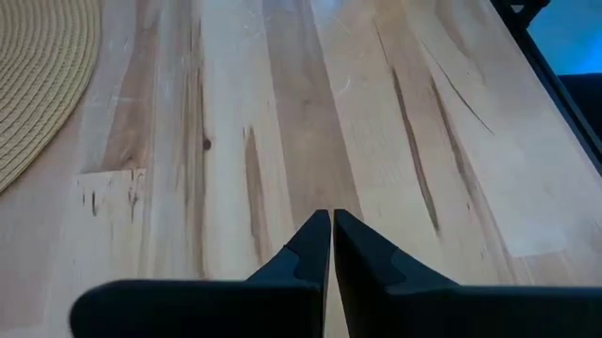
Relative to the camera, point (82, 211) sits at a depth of 17.3 cm.
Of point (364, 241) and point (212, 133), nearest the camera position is point (364, 241).
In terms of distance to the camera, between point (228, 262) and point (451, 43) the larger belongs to point (451, 43).
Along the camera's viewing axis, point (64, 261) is 16.1 cm out.
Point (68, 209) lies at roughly 17.3 cm from the camera.
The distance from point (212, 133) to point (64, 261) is 10.8 cm.
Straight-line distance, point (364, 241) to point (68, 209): 17.8 cm.
